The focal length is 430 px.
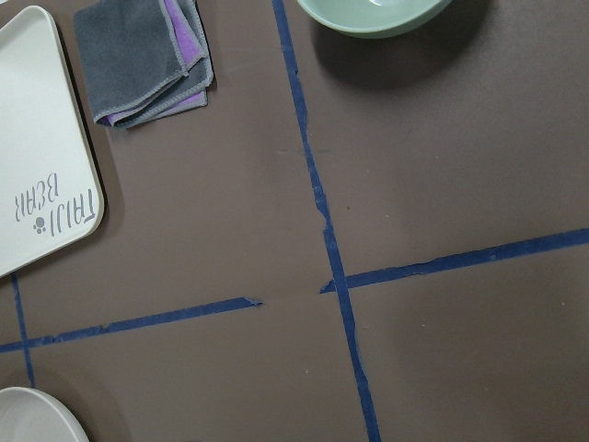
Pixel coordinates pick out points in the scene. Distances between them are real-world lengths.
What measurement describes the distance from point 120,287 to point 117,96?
191 millimetres

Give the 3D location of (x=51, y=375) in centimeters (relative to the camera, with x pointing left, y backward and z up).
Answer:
(27.5, -47.9, -17.6)

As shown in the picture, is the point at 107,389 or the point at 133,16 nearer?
the point at 133,16

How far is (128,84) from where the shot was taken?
412 millimetres

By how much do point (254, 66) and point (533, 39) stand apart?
0.21 metres

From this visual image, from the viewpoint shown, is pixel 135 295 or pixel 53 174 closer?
pixel 135 295

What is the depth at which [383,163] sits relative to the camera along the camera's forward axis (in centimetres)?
32.8

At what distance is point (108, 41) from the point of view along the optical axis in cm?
42.1

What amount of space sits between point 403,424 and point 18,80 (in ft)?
1.78

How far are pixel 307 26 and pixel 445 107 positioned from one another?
0.13m

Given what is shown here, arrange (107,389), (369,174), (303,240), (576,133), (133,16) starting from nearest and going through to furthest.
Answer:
(576,133) → (369,174) → (303,240) → (133,16) → (107,389)

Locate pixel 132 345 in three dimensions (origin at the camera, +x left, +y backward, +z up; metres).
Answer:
(0.164, -0.429, -0.127)

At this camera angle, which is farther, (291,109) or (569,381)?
(291,109)

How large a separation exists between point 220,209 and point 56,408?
276 millimetres

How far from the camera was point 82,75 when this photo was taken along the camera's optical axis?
18.00 inches

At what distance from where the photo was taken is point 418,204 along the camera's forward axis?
318 millimetres

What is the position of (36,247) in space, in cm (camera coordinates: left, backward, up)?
(29.6, -48.4, -3.1)

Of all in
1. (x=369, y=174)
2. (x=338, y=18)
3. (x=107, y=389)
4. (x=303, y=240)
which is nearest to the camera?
(x=338, y=18)

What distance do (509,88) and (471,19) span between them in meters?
0.06

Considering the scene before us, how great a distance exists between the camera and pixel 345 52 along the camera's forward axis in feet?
1.11

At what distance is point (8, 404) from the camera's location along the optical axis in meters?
0.49

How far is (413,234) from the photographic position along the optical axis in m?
0.32

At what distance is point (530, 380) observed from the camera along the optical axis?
289 millimetres
